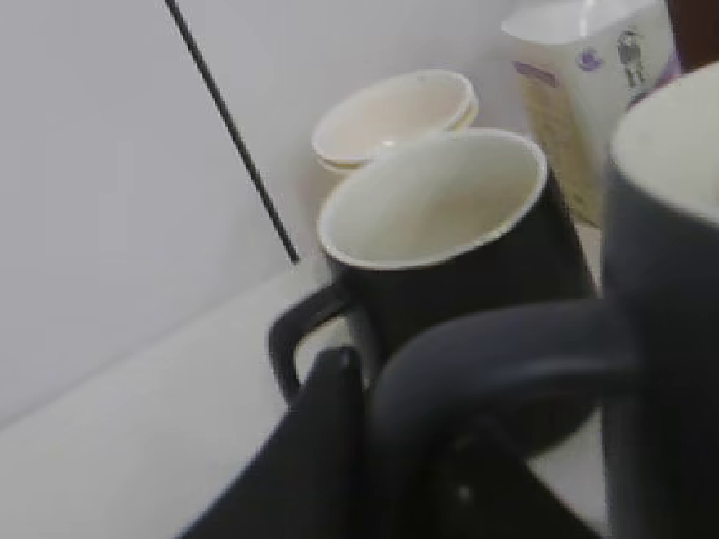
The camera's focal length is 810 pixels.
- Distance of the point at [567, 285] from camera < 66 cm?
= Yes.
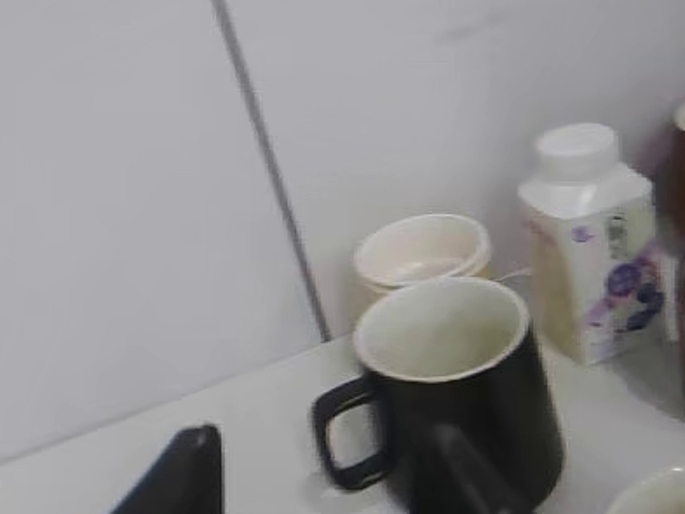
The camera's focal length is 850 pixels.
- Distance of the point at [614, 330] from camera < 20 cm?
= No.
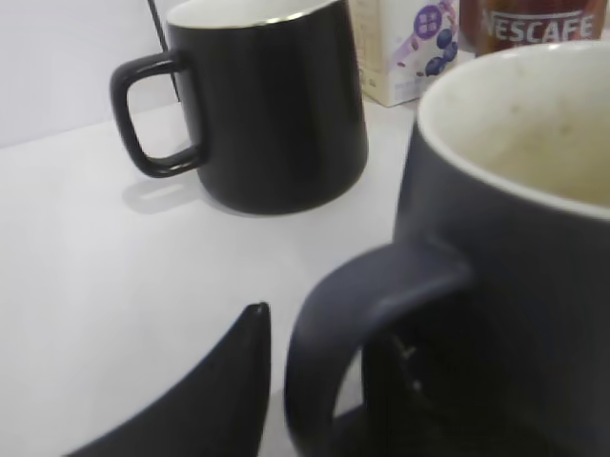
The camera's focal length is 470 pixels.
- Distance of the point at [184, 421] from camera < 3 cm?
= No.
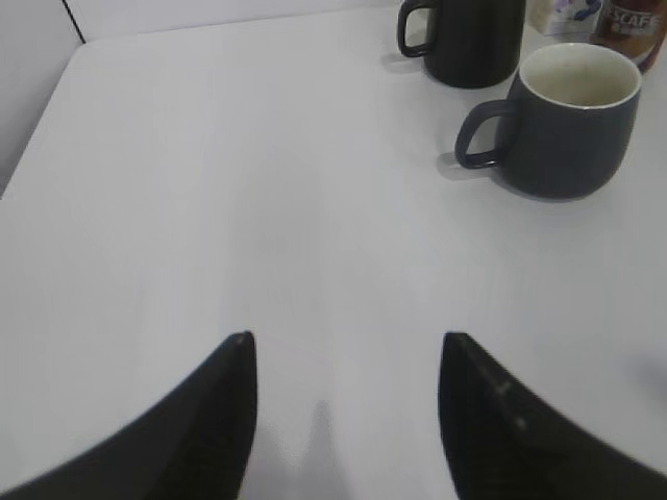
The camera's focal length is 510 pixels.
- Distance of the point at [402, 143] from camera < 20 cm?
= No.
